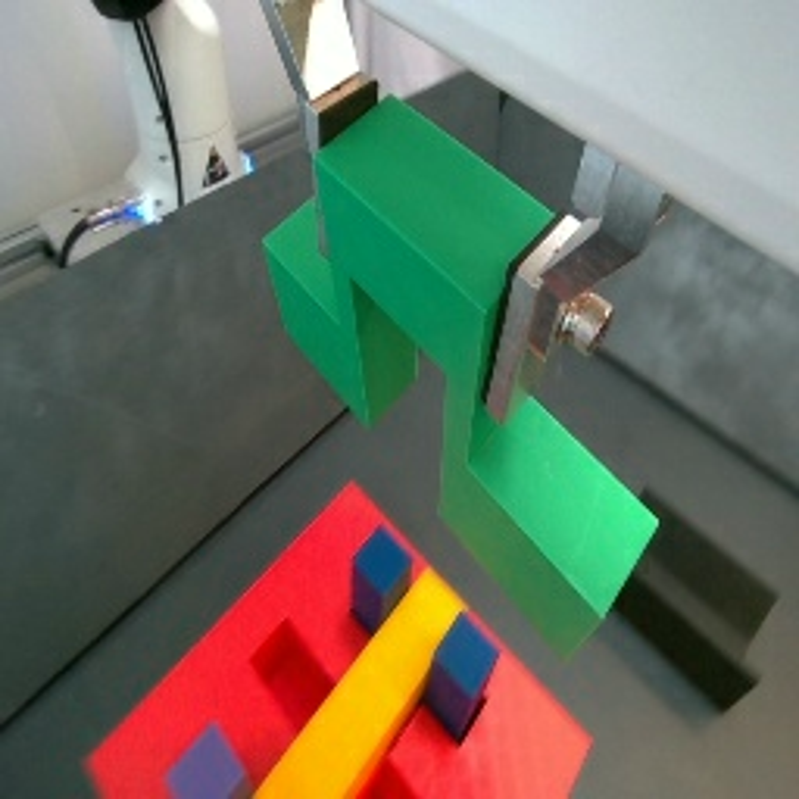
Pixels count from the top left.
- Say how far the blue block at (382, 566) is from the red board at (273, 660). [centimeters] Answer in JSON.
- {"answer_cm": 11.6}
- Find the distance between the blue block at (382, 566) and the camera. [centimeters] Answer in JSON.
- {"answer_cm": 32.1}
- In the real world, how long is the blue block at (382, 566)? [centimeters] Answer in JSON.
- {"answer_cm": 4.8}
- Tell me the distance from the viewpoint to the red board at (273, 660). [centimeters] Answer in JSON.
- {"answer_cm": 36.7}
